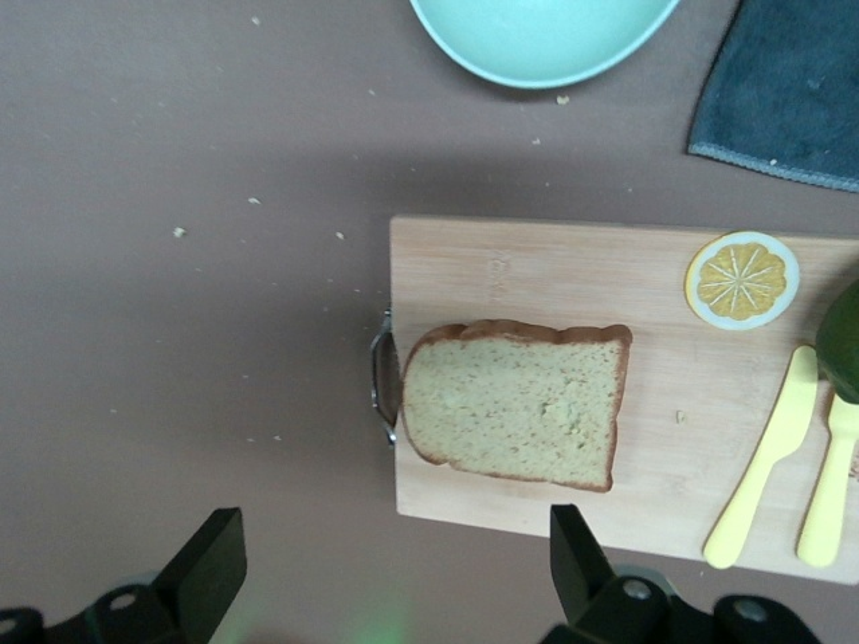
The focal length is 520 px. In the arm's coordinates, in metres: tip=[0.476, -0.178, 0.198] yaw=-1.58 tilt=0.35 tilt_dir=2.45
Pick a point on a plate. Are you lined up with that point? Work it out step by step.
Plate: at (517, 43)
Going straight down, the gripper lands at: (477, 307)
Gap right in the picture ≈ 0.020 m
Gap up in the picture ≈ 0.150 m
Picture right, in the arm's axes = (cos(yaw), sin(yaw)) = (cos(-1.58), sin(-1.58)) = (-0.009, -1.000)
Picture up, in the arm's axes = (-sin(yaw), cos(yaw)) = (1.000, -0.009)
Move = gap right × picture right + gap up × picture up = 0.020 × (-0.009, -1.000) + 0.150 × (1.000, -0.009) = (0.150, -0.021) m
Goal = tip + move = (0.476, -0.178) + (0.150, -0.021) = (0.626, -0.199) m
Distance to move = √(0.150² + (-0.021)²) = 0.151 m
Lined up (within 0.02 m)? 0.151 ≥ 0.02, so no
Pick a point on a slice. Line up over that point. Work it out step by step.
Slice: at (508, 399)
Going straight down, the gripper lands at: (477, 307)
Gap right in the picture ≈ 0.024 m
Gap up in the picture ≈ -0.057 m
Picture right, in the arm's axes = (cos(yaw), sin(yaw)) = (cos(-1.58), sin(-1.58)) = (-0.009, -1.000)
Picture up, in the arm's axes = (-sin(yaw), cos(yaw)) = (1.000, -0.009)
Move = gap right × picture right + gap up × picture up = 0.024 × (-0.009, -1.000) + (-0.057) × (1.000, -0.009) = (-0.057, -0.023) m
Goal = tip + move = (0.476, -0.178) + (-0.057, -0.023) = (0.419, -0.201) m
Distance to move = √((-0.057)² + (-0.023)²) = 0.061 m
Already lined up (within 0.02 m)? 0.061 ≥ 0.02, so no
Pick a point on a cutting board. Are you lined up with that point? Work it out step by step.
Cutting board: at (702, 383)
Going straight down, the gripper lands at: (477, 307)
Gap right in the picture ≈ 0.143 m
Gap up in the picture ≈ -0.042 m
Picture right, in the arm's axes = (cos(yaw), sin(yaw)) = (cos(-1.58), sin(-1.58)) = (-0.009, -1.000)
Picture up, in the arm's axes = (-sin(yaw), cos(yaw)) = (1.000, -0.009)
Move = gap right × picture right + gap up × picture up = 0.143 × (-0.009, -1.000) + (-0.042) × (1.000, -0.009) = (-0.043, -0.143) m
Goal = tip + move = (0.476, -0.178) + (-0.043, -0.143) = (0.433, -0.321) m
Distance to move = √((-0.043)² + (-0.143)²) = 0.149 m
Lined up (within 0.02 m)? 0.149 ≥ 0.02, so no
